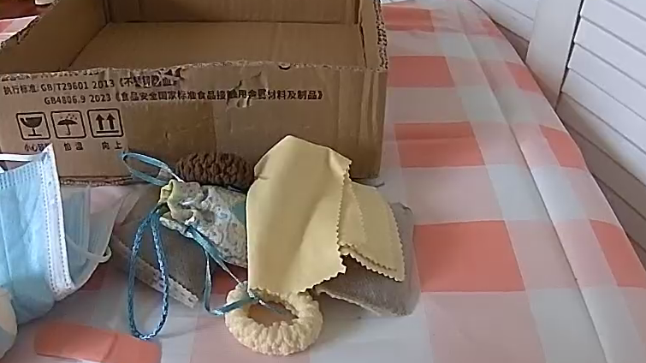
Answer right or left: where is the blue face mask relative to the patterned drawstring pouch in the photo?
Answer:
left
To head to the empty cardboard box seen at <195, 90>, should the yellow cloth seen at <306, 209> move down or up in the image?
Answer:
up
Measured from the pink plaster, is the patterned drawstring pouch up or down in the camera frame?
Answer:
up
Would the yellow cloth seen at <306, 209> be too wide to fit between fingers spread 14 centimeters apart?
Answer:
no
